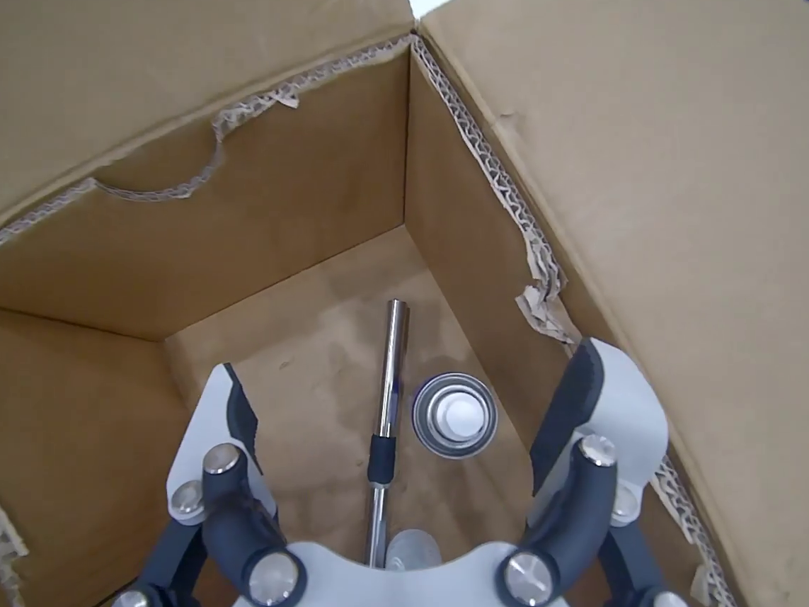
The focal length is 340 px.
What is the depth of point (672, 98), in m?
0.110
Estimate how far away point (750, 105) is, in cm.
10.4
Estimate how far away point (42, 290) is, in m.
0.152
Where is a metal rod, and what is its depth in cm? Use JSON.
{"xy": [388, 381], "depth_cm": 24.9}
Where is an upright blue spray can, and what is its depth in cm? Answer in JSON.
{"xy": [456, 413], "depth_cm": 16.6}
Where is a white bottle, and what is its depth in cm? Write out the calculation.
Location: (412, 549)
Opposite edges: (386, 551), (438, 548)
Size in the image = √((438 - 386)² + (551 - 548)²) = 52 px
Actual size ≈ 3.7 cm
Depth = focal length × actual size / size in the image = 340 × 3.7 / 52 = 24.2 cm
